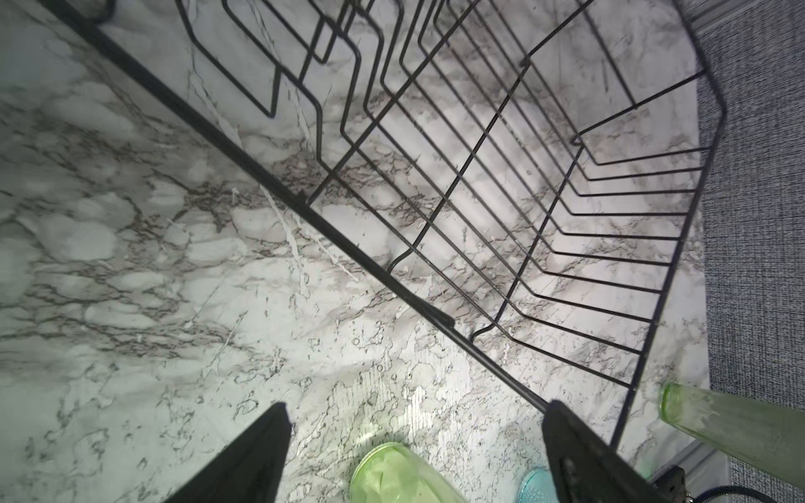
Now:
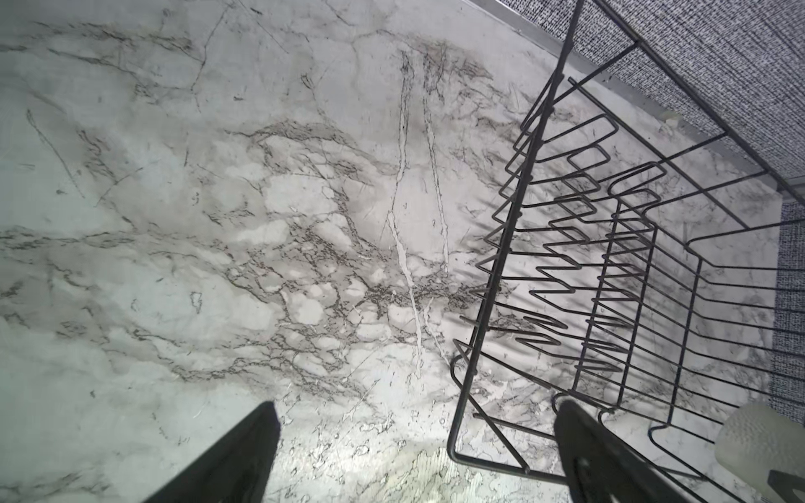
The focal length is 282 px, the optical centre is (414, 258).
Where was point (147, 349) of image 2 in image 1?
out of view
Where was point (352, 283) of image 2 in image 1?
[158, 187]
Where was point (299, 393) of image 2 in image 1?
[112, 361]
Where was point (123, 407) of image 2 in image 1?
out of view
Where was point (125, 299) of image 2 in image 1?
out of view
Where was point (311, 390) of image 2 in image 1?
[133, 351]
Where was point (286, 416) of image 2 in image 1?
[99, 396]
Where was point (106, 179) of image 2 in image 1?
out of view
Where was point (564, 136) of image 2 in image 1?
out of view
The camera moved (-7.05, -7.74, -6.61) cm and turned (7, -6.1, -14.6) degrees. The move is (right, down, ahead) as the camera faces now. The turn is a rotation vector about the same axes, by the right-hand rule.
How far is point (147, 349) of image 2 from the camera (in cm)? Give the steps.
Same point in image 1: out of view, so can't triangulate
Estimated depth ≈ 20.9 cm
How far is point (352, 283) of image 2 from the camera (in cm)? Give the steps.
Same point in image 1: (158, 187)
Lens distortion: small
Corrected for the turn = (158, 187) rotated by (-7, 6.1, 14.6) degrees = (233, 175)
Parallax in x = 233 − 352 = -119 px
Pixels from centre = 233 − 414 = -181 px
Depth = (focal length × move right − pixels from centre × move ahead) ÷ parallax = (282 × (-7.05) − (-181) × (-6.61)) ÷ (-119) = (-1988.1 − 1196.41) ÷ (-119) = -3184.51 ÷ (-119) = 26.8 cm
